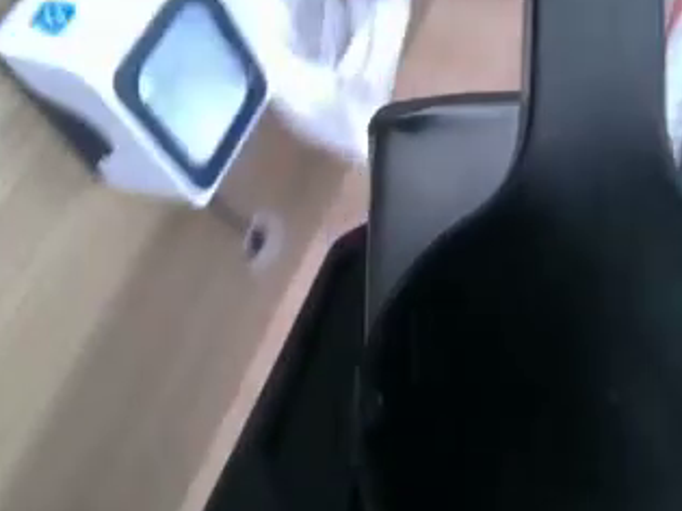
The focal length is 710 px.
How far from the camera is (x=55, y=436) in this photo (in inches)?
17.31

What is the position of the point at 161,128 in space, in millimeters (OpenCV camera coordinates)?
(-87, -62, 364)

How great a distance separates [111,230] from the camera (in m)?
0.438

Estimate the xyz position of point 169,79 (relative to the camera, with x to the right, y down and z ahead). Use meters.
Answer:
(-0.081, -0.085, 0.357)

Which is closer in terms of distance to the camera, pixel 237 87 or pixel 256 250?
pixel 237 87

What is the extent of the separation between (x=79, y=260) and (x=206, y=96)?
0.402 feet

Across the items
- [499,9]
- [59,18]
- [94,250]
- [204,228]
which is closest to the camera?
[59,18]

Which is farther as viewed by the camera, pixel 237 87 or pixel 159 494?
pixel 159 494

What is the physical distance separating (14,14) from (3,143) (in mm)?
60

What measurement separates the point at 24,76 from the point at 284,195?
28.8 centimetres

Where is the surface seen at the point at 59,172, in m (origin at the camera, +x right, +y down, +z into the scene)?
(-0.145, -0.043, 0.390)

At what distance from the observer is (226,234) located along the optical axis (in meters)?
0.551

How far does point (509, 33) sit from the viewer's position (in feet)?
2.480

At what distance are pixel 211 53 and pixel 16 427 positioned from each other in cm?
23.1

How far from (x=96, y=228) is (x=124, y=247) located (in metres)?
0.029

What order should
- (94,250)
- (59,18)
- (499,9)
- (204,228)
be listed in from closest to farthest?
1. (59,18)
2. (94,250)
3. (204,228)
4. (499,9)

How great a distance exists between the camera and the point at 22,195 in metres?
0.373

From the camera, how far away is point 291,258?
658 mm

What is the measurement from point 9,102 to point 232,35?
0.372ft

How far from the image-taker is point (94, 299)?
0.440m

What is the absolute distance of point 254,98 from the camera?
413mm

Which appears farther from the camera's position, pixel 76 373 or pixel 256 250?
pixel 256 250

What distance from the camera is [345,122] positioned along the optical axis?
535mm
